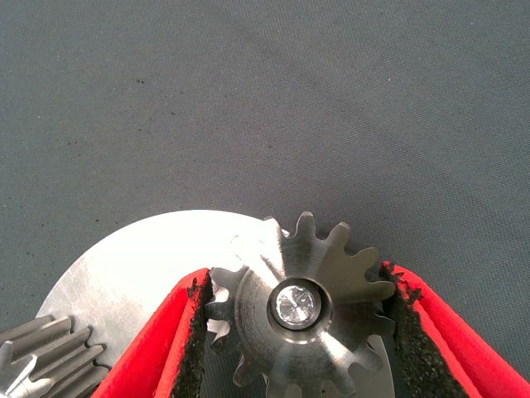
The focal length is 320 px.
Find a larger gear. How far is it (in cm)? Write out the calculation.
Location: (304, 356)
Opposite edges: (207, 305), (375, 305)
Apparent size = 375 - 207 = 168 px
Physical size ≈ 4.2 cm
Depth = focal length · physical size / apparent size = 320 · 4.2 / 168 = 8.0 cm
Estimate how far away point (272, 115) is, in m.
0.127
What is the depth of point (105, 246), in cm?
11.8
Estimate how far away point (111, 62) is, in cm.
13.0
